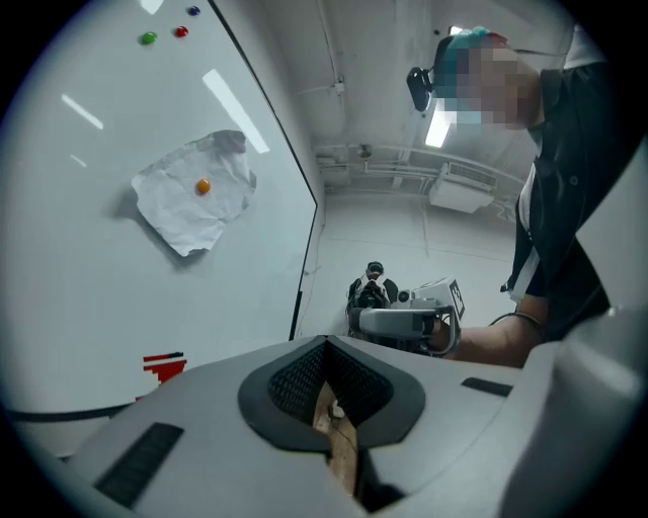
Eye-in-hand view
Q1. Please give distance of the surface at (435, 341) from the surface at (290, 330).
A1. ~75.2 cm.

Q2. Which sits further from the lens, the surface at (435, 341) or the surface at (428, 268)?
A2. The surface at (428, 268).

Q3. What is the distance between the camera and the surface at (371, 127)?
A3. ~148.4 cm.

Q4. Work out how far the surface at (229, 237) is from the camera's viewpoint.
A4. ~36.0 cm.

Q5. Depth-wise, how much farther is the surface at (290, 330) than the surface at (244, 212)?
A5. ~38.1 cm.

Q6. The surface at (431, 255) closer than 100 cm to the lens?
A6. No.

